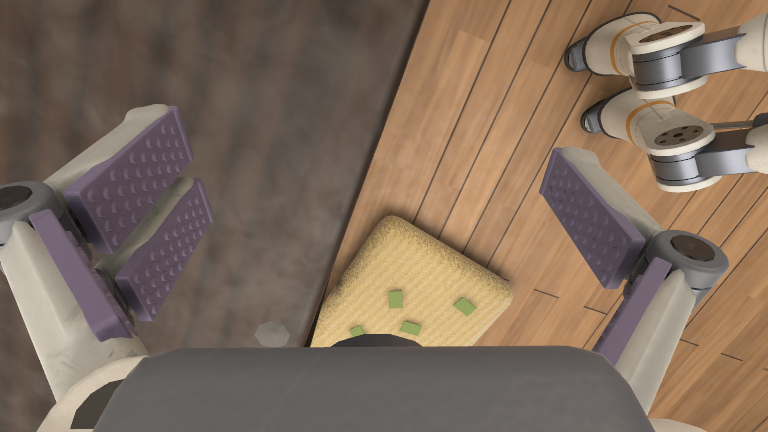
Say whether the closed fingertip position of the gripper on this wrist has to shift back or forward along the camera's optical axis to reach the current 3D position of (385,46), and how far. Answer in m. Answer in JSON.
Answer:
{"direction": "forward", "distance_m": 0.143}

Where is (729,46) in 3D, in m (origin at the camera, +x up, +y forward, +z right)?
(0.232, 0.517, 0.474)

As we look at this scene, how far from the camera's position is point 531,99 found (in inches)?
39.09

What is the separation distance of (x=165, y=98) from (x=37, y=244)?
0.267m

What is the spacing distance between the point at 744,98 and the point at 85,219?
138.6 centimetres

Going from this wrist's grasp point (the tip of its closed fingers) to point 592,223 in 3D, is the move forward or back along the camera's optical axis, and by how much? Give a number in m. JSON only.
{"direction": "back", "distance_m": 0.026}

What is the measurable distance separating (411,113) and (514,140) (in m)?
0.293

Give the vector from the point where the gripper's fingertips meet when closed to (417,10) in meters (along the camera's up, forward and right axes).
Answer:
(0.129, 0.136, 0.027)

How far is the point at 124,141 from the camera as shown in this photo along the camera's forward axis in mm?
96

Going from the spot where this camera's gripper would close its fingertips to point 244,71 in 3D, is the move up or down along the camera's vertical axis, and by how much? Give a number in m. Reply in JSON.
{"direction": "up", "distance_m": 0.092}

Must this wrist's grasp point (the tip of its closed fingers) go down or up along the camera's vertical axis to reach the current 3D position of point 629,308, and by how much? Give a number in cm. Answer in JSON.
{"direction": "down", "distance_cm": 3.5}

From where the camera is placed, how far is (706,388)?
4.447ft

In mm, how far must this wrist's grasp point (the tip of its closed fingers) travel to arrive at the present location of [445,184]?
972

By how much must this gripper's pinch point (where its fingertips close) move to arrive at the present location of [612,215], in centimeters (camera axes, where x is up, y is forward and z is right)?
(-1.7, -3.4, 6.3)

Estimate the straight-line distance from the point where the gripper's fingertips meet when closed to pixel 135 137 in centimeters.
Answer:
7.0

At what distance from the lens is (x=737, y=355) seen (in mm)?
1298

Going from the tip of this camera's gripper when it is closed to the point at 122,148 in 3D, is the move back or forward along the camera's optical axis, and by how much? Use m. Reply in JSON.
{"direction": "back", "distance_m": 0.038}

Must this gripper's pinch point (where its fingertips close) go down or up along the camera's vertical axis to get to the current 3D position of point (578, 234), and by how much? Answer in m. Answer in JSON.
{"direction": "down", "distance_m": 0.022}

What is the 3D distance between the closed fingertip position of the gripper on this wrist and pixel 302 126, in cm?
18.5

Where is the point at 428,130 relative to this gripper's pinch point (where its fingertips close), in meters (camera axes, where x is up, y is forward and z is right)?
(0.216, 0.895, 0.125)
